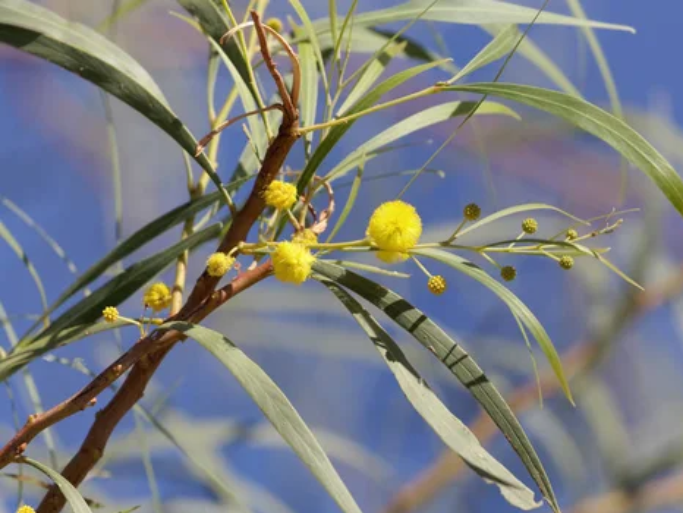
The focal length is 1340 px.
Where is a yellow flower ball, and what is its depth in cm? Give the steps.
Position in the image: (394, 230)
Opposite edges: (387, 261), (400, 201)
Size in pixels = √((400 - 387)² + (261 - 201)²) = 61 px
Physical size ≈ 1.3 cm
Depth = focal length · physical size / size in pixels = 1340 · 1.3 / 61 = 28.6 cm
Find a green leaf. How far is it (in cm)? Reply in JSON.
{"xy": [613, 138], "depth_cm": 28.6}
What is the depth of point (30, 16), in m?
0.309
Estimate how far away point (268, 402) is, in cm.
26.8
